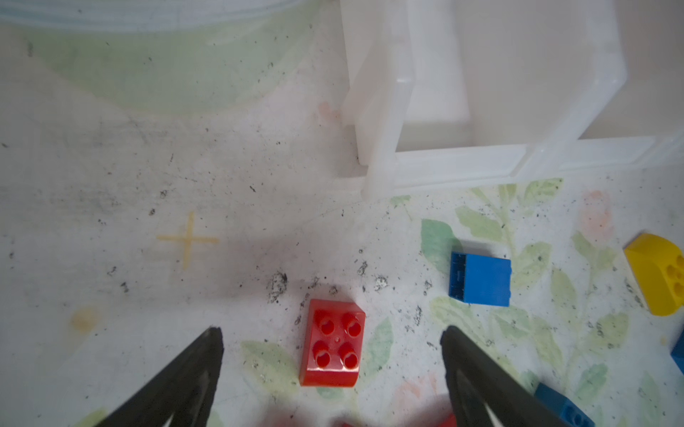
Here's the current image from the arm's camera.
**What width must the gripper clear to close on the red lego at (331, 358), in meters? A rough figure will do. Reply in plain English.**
Edge to edge, the red lego at (331, 358) spans 0.03 m.

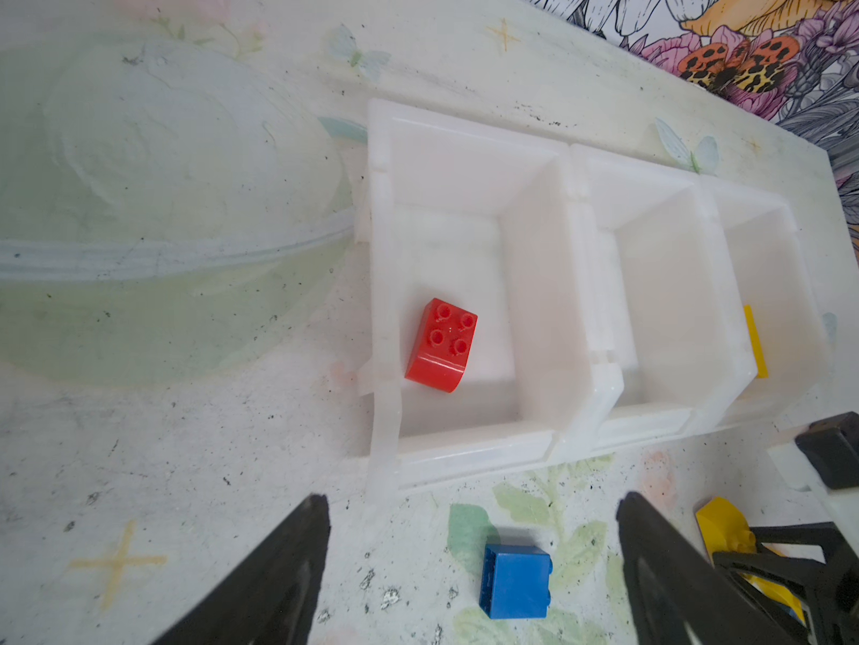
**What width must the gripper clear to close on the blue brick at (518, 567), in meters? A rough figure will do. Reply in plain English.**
Edge to edge, the blue brick at (518, 567) spans 0.04 m.

